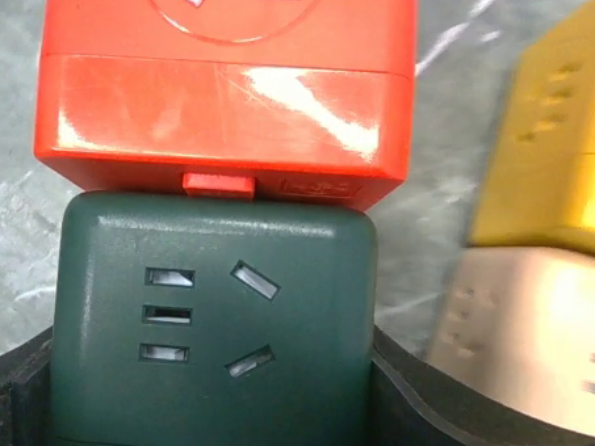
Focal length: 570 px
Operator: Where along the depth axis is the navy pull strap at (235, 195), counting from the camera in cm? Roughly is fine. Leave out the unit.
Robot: not in view
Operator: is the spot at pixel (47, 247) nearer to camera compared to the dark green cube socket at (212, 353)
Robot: no
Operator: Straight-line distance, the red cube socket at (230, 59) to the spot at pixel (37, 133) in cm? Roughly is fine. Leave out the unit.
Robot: 3
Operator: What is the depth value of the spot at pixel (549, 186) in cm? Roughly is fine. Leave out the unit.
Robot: 13
